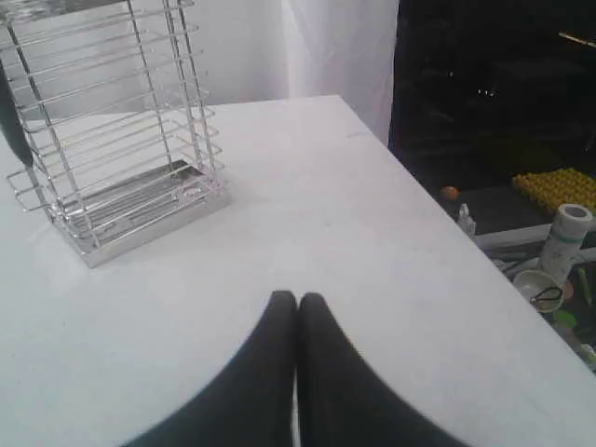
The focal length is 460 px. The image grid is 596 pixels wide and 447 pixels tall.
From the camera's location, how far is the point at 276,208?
0.50 m

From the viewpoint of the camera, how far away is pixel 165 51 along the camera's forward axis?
767mm

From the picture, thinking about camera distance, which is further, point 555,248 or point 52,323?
point 555,248

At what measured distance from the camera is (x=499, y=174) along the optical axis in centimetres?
228.2

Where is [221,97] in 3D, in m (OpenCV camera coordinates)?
(-0.134, -0.188, 0.819)

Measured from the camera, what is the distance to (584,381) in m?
0.30

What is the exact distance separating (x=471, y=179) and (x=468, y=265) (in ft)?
6.42

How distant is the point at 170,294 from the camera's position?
38.9 centimetres

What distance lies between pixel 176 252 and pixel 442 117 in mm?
2152

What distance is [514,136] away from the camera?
7.910ft

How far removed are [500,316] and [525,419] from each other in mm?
87

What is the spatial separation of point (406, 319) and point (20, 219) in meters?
0.41

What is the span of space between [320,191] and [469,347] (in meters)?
0.25

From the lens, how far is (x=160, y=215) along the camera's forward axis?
46.5 centimetres

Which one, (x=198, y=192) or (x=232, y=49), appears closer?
(x=198, y=192)

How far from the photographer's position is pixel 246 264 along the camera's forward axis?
418 millimetres

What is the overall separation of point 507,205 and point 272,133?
5.414ft

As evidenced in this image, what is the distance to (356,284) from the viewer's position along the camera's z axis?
1.281 feet

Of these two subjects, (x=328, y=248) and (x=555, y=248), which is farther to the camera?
(x=555, y=248)

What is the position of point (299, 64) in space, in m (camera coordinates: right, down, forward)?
(0.005, -0.247, 0.825)

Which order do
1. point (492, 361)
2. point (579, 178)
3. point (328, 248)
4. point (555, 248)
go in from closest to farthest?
point (492, 361)
point (328, 248)
point (555, 248)
point (579, 178)

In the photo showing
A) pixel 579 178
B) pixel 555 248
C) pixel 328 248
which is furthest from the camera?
pixel 579 178

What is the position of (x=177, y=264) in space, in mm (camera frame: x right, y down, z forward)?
(-110, 57, 423)
